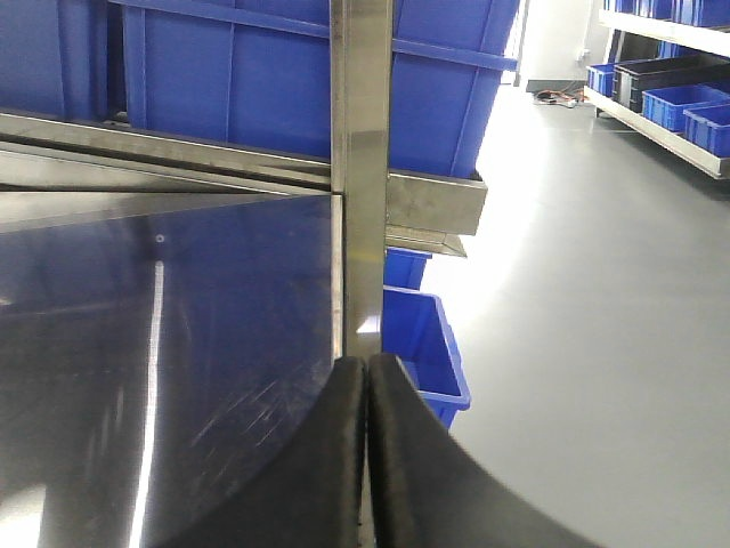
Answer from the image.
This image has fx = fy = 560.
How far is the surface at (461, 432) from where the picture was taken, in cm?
139.6
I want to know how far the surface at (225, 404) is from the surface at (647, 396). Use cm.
148.5
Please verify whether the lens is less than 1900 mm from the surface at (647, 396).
Yes
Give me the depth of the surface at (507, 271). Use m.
2.143
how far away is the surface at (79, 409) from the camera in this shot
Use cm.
32.8
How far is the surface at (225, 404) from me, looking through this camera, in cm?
33.6
